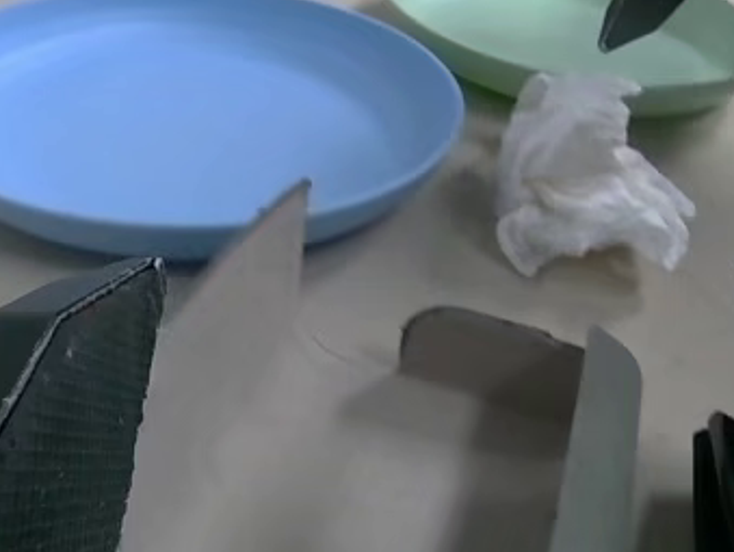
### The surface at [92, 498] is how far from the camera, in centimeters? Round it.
8 centimeters

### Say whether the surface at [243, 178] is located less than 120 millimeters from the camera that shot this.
no

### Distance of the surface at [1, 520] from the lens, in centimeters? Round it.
6 centimeters

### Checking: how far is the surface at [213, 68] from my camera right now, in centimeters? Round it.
35 centimeters

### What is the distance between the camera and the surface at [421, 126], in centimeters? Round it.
31 centimeters

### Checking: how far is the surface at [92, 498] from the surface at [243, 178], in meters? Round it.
0.22 meters

